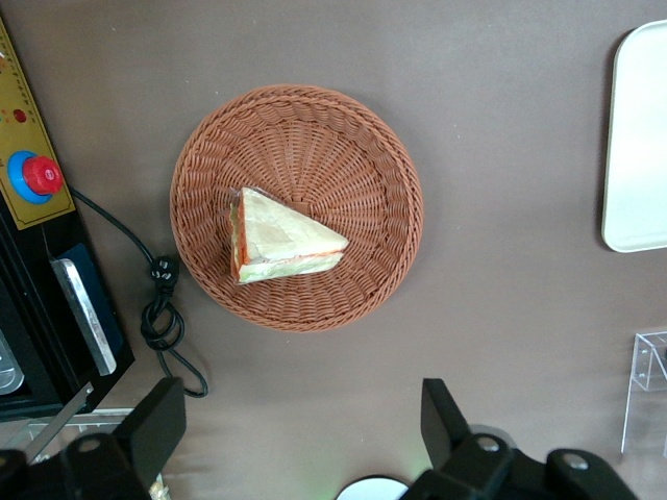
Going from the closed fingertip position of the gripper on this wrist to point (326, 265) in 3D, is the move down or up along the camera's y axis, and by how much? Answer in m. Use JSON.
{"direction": "up", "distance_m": 0.040}

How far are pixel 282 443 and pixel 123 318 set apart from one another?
0.317m

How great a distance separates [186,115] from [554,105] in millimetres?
435

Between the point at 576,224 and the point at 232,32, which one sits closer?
the point at 232,32

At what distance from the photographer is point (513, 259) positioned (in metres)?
0.537

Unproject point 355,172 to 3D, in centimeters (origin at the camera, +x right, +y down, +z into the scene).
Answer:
(2.4, -10.0, 48.8)

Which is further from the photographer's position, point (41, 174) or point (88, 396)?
point (88, 396)

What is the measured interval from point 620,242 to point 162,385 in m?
0.579

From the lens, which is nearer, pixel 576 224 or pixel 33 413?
pixel 33 413

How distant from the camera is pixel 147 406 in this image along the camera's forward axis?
0.125 m

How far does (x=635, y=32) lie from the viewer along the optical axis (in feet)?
1.439

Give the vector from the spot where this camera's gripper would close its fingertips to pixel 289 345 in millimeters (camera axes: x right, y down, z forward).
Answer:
(-57, 79, 427)

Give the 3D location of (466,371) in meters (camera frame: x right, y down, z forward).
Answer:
(0.193, 0.173, 0.600)

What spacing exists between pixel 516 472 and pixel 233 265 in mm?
373

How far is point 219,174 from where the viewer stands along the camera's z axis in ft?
1.623

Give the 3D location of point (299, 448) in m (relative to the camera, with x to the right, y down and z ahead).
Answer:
(-0.060, 0.316, 0.659)

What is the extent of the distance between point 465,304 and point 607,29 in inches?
14.07

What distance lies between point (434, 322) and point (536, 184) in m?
0.225

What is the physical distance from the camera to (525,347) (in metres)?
0.583

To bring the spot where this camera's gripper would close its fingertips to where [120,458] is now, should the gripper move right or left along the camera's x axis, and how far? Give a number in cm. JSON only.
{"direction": "left", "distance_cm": 4.2}

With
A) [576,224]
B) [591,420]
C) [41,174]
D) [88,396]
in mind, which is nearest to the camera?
[41,174]

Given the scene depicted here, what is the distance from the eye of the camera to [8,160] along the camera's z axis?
1.362 feet

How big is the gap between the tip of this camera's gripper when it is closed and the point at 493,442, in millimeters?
80

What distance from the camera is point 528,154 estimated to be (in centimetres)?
48.9

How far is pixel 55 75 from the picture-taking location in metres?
0.468

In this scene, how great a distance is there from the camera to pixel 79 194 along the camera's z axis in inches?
20.19

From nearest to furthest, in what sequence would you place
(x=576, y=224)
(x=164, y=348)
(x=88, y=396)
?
1. (x=88, y=396)
2. (x=576, y=224)
3. (x=164, y=348)
